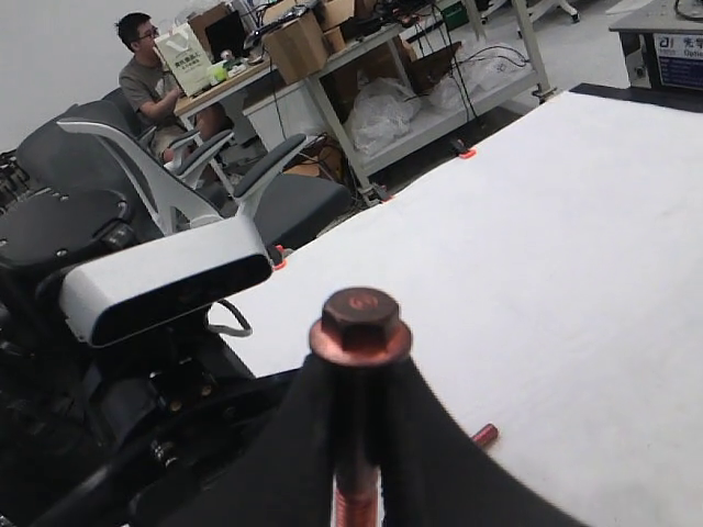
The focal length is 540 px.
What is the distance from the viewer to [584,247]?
0.464 metres

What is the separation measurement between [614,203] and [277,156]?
104.6 cm

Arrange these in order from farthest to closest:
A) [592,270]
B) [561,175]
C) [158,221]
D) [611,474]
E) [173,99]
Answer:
[173,99] > [158,221] > [561,175] > [592,270] > [611,474]

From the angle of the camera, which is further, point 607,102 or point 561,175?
point 607,102

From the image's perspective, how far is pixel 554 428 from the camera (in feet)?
1.109

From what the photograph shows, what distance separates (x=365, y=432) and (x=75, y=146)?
8.360 ft

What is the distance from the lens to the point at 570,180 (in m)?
0.559

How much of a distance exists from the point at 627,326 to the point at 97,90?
12.364 feet

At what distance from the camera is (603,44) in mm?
2643

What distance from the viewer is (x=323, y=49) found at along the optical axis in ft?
7.089

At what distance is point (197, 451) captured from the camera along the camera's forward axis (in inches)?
7.12

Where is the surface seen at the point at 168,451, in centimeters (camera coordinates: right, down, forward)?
(-6.2, 7.0, 17.9)

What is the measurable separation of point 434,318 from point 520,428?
142 mm

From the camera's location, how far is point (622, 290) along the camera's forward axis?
15.94 inches

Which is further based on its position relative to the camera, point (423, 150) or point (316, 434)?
point (423, 150)

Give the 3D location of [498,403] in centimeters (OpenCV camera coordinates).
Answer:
(9.7, 11.3, 37.2)

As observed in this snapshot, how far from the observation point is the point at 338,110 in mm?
2563

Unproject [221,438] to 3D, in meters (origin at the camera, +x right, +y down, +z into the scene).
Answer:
(-0.047, 0.069, 0.186)

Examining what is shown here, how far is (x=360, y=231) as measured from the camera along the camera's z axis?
0.684 metres

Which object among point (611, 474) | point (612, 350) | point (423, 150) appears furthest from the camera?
point (423, 150)

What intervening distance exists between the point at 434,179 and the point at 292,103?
2037 millimetres

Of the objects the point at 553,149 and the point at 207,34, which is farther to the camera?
the point at 207,34

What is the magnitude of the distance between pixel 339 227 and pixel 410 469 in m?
0.645
